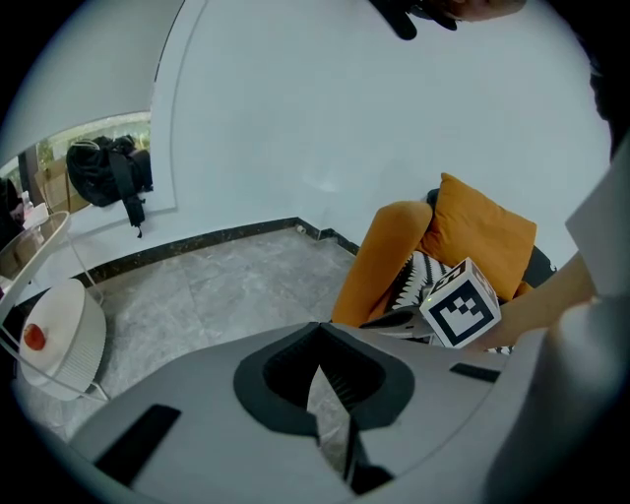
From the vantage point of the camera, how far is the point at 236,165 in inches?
27.63

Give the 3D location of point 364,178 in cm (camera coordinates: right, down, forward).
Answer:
(30.6, -46.0, 87.8)

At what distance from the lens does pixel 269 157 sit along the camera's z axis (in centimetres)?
81.2

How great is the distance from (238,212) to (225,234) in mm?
170

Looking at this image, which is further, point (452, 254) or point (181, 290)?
point (181, 290)

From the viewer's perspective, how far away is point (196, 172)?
568 mm

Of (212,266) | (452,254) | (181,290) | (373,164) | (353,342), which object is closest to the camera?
(353,342)

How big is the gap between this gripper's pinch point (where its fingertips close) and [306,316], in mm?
562

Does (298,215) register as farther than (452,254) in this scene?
Yes

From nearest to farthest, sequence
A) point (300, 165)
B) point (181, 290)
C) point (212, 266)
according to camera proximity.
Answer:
point (181, 290) < point (212, 266) < point (300, 165)

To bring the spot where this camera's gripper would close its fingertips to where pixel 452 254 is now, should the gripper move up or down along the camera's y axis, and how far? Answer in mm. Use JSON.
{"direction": "up", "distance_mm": 36}

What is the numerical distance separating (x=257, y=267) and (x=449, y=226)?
3.006 feet

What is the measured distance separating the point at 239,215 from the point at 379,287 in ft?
2.97

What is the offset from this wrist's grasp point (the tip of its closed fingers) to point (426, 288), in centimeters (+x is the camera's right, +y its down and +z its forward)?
(14.0, -0.1, 6.1)

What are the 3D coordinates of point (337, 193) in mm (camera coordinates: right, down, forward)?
(146, -413, 1038)

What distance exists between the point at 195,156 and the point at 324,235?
99.0 centimetres

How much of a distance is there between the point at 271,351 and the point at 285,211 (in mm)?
1162

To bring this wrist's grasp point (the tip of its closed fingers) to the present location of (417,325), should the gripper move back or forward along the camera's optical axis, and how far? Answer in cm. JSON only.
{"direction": "forward", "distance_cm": 4.3}

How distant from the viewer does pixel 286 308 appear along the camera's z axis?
2.047 ft

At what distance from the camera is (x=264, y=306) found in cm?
60.3

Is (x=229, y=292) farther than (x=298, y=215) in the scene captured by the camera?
No

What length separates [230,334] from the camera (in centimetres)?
46.3

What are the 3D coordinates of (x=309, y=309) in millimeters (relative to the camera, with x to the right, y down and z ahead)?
(-35, 274, 650)

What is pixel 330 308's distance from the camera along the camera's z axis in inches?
26.74

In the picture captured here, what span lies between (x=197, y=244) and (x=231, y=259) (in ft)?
0.81

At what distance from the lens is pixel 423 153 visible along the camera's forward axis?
2.001 ft

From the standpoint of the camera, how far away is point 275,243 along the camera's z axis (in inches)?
40.02
